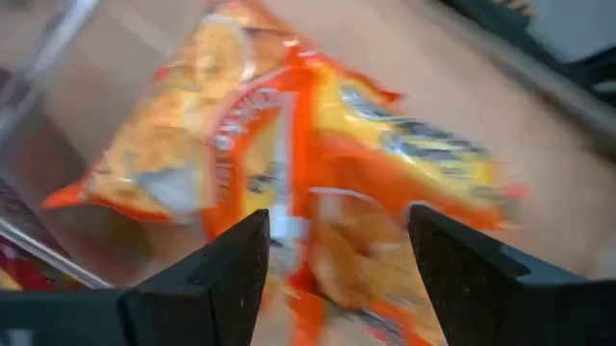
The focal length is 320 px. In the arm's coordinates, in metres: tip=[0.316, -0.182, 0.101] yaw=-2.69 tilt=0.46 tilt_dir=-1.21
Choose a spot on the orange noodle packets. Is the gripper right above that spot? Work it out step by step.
Orange noodle packets: pixel (299, 163)
Spot straight below the gripper: (316, 212)
Gap right in the image ≈ -0.014 m
Gap up in the image ≈ 0.026 m
Image right, in the arm's axes = (cos(yaw), sin(yaw)) = (cos(-2.69), sin(-2.69)) = (-0.900, -0.436)
Image up, in the arm's axes = (-sin(yaw), cos(yaw)) = (0.436, -0.900)
Move = gap right · image right + gap up · image up = -0.014 · (-0.900, -0.436) + 0.026 · (0.436, -0.900) = (0.024, -0.017) m
New position = tip + move = (0.316, -0.182) + (0.024, -0.017) = (0.340, -0.199) m
Distance to move = √(0.024² + (-0.017)²) = 0.029 m
Lined up (within 0.02 m)? 0.029 ≥ 0.02, so no
